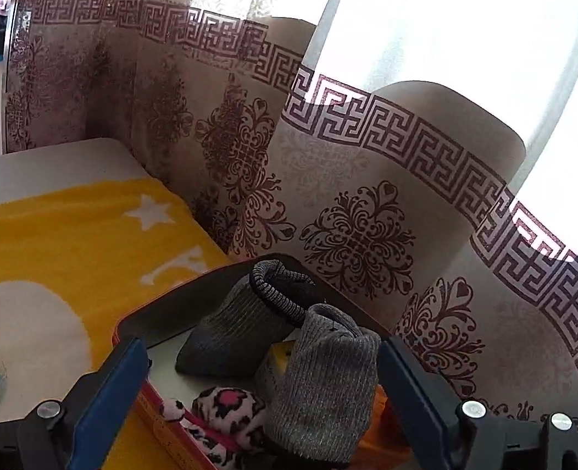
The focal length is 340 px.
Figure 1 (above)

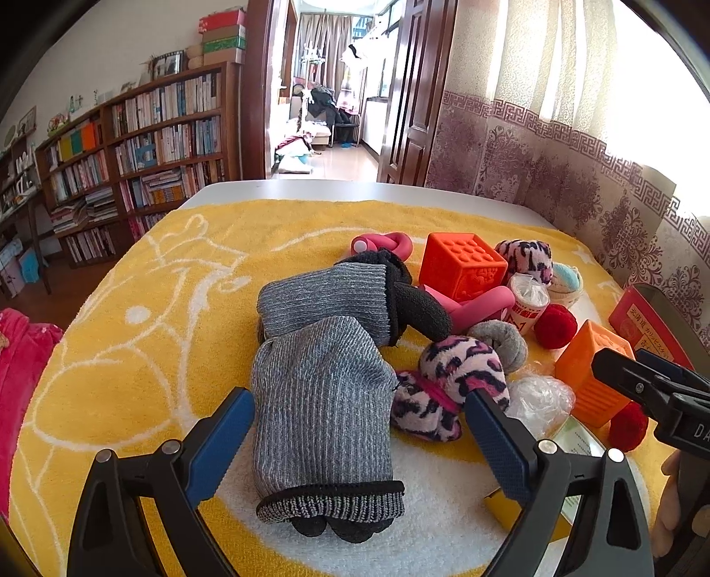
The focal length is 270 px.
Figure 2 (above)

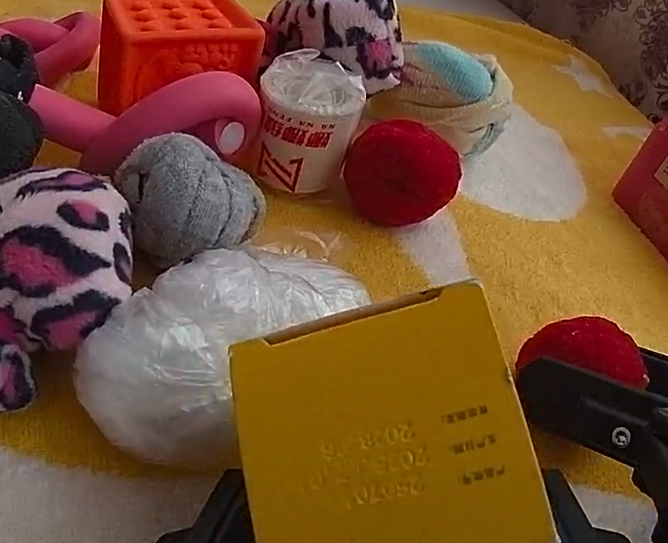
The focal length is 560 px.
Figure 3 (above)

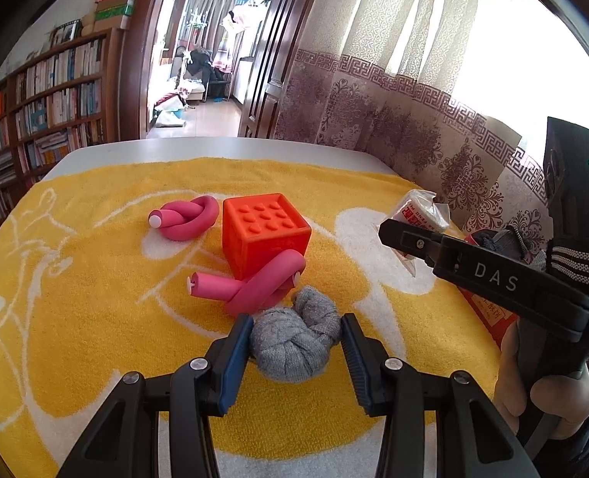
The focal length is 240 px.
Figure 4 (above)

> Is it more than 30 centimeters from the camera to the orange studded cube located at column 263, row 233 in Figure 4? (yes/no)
No.
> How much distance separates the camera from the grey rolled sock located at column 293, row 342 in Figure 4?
Depth: 10 centimeters.
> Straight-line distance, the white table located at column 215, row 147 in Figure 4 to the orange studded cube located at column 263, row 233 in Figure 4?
It comes to 32 centimeters.
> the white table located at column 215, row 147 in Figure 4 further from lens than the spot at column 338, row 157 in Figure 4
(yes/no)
No.
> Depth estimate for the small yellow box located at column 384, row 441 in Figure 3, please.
Maybe 8 centimeters.
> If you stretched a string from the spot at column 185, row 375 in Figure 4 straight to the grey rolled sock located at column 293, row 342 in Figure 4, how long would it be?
About 5 centimeters apart.
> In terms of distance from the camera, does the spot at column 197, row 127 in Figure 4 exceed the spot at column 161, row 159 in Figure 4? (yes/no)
Yes.
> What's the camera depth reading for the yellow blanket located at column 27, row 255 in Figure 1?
26 centimeters.
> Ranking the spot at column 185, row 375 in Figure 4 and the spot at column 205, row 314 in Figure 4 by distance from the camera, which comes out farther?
The spot at column 205, row 314 in Figure 4, by depth.
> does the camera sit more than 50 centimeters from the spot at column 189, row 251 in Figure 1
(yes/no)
No.
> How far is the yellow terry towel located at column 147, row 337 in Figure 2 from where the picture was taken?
About 17 centimeters.
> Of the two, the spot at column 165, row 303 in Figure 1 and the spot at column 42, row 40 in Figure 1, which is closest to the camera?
That would be the spot at column 165, row 303 in Figure 1.
